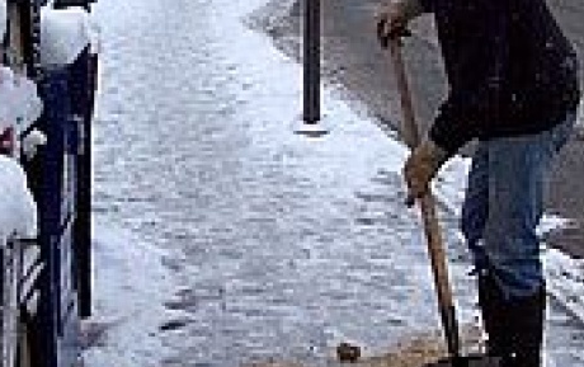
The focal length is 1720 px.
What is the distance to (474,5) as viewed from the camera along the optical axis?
16.7 ft

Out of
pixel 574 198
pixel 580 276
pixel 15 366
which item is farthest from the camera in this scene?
pixel 574 198

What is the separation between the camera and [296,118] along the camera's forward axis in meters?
12.1

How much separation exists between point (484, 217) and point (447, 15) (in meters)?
0.83

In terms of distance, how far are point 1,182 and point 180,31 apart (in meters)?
17.6

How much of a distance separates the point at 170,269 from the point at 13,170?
3803mm

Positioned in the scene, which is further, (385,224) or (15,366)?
(385,224)

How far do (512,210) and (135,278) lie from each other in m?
2.30

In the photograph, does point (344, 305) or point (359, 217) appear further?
point (359, 217)

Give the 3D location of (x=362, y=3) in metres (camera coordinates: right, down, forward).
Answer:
(1.12, -2.86, 27.28)

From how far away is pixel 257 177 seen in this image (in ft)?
32.4

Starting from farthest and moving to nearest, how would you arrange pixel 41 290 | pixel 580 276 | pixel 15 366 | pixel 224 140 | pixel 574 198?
pixel 224 140, pixel 574 198, pixel 580 276, pixel 41 290, pixel 15 366

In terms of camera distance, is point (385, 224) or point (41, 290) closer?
point (41, 290)

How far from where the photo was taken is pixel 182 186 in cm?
968

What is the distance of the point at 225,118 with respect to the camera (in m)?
12.4

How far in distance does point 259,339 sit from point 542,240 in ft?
7.91

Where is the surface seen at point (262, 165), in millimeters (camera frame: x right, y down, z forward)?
(-178, -106, 10300)

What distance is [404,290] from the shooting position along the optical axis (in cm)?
710

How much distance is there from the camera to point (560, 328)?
256 inches

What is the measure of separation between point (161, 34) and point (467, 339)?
14448 mm

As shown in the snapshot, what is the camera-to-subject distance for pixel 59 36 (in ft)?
17.6

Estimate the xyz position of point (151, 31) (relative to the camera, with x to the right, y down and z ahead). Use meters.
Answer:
(-1.71, -1.86, 21.07)

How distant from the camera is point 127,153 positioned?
1097cm
